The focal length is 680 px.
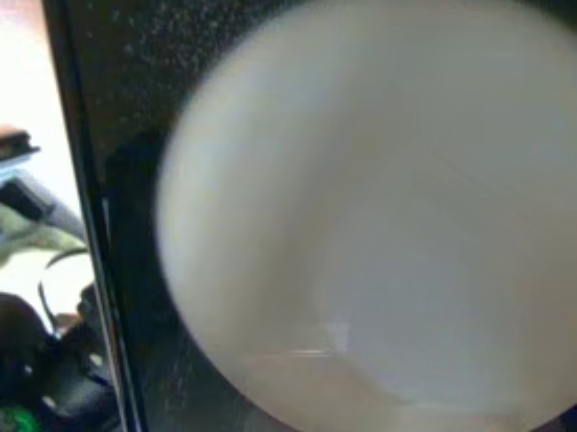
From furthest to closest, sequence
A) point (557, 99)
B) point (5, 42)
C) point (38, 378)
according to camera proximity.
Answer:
point (38, 378), point (5, 42), point (557, 99)

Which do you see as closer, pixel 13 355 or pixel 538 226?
pixel 538 226

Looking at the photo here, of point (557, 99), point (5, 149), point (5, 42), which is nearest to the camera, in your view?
point (557, 99)

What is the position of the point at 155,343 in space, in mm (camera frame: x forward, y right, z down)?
(86, -16, 16)

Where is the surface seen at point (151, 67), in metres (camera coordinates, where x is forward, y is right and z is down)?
(0.076, -0.014, -0.015)

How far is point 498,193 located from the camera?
0.238ft

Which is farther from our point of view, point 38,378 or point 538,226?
point 38,378

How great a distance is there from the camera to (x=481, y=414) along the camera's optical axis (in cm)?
8.2

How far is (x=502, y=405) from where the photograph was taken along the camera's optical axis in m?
0.081

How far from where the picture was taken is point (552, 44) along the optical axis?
6.7cm

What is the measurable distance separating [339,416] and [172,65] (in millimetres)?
45

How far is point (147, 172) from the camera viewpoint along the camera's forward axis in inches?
3.12

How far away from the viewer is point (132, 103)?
77 mm

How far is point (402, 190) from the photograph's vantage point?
74mm

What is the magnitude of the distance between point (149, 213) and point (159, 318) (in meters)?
0.013

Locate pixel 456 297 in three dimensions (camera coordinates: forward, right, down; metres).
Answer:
(0.077, 0.020, 0.010)

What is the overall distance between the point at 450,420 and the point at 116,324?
0.043 metres

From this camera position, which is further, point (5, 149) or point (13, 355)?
point (5, 149)

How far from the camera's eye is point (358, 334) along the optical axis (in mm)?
81

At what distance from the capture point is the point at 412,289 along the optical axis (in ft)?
0.255

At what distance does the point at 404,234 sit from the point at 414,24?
2.3cm

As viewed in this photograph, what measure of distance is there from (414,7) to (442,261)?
2.8 centimetres

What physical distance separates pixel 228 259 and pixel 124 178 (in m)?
0.014
